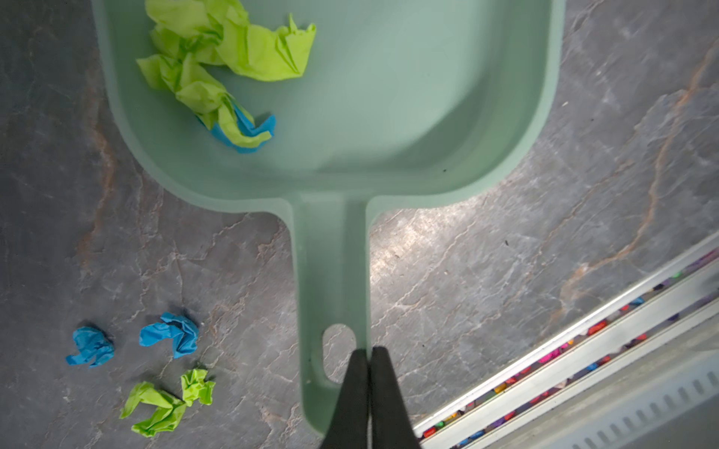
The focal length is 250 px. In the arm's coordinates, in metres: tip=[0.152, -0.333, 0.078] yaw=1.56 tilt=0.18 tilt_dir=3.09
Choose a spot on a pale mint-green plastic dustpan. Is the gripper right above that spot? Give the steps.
Pale mint-green plastic dustpan: at (415, 109)
Spot straight below the gripper: (360, 273)
Offset right in the picture: about 0.024 m
Offset up in the picture: about 0.088 m
Picture right, in the arm's axes = (cos(yaw), sin(yaw)) = (cos(1.56), sin(1.56)) = (0.011, 1.000)
Picture up, in the arm's axes = (-sin(yaw), cos(yaw)) = (-1.000, 0.011)
Move = offset right * picture right + offset up * picture up = 0.024 * (0.011, 1.000) + 0.088 * (-1.000, 0.011) = (-0.088, 0.025) m
New position = tip + move = (0.152, -0.333) + (-0.088, 0.025) = (0.064, -0.308) m
Distance to move = sqrt((-0.088)^2 + 0.025^2) = 0.091 m
Lined up (within 0.02 m)? 0.091 >= 0.02, so no
